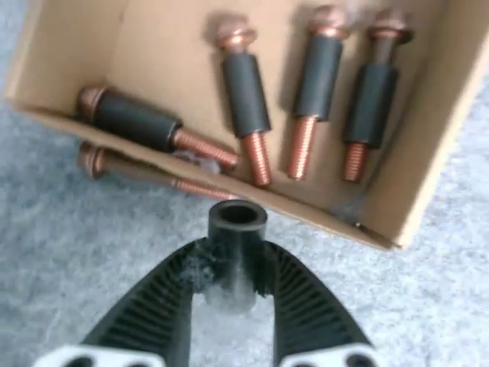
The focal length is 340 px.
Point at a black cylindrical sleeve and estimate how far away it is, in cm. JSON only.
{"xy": [240, 66], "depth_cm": 15.0}
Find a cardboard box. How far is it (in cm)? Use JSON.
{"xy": [148, 47], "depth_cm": 16.7}
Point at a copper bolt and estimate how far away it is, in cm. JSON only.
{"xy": [99, 160], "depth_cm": 15.9}
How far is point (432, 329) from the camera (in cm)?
16.7
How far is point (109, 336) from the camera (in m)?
0.08
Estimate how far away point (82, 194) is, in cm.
17.3
